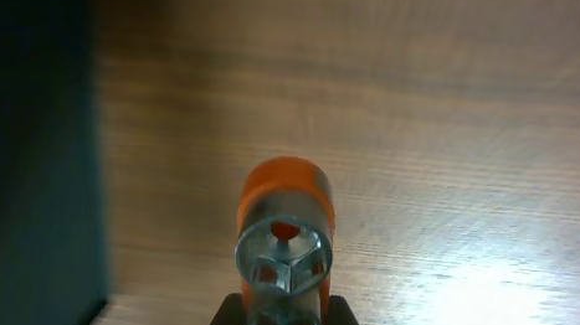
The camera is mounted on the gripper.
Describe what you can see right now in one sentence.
An orange object with a clear, rounded end is seen up close between my dark gripper tips, above a blurry brown surface with shiny reflections and a dark shape on the left.
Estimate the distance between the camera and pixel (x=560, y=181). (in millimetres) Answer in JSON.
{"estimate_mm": 169}
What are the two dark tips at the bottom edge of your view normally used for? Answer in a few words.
Gripping objects
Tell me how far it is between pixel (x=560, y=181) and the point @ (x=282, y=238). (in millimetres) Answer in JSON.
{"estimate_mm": 149}
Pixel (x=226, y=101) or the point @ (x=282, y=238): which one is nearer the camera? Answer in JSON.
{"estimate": "point @ (x=282, y=238)"}
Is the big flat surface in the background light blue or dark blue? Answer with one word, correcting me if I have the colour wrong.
Brown
